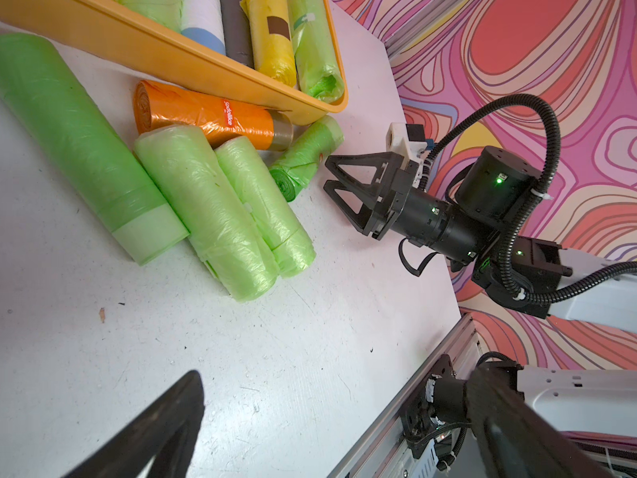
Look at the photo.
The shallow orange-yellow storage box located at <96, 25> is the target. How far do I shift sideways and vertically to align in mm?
Left 163 mm, up 126 mm
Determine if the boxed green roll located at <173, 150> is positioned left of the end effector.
Yes
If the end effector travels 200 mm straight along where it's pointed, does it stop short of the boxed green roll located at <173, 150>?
No
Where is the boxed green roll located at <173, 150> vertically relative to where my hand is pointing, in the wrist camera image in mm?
Up 51 mm
